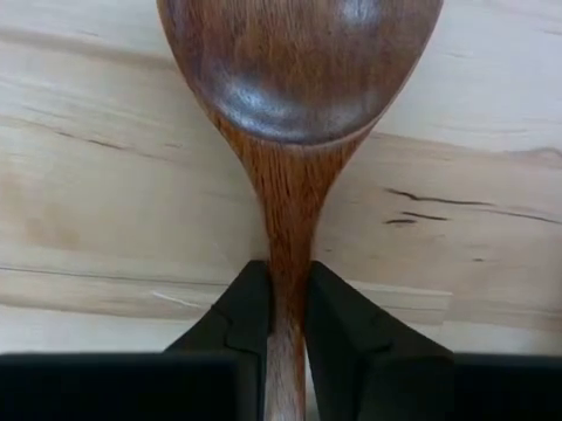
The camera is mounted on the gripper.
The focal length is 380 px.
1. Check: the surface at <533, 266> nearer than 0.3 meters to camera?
Yep
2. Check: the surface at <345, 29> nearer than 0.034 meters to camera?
Nope
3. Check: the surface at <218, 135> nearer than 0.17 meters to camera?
Yep
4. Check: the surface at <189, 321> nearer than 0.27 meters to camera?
Yep
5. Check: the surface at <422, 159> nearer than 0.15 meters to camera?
Yep
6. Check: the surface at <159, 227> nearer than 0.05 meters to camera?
Nope
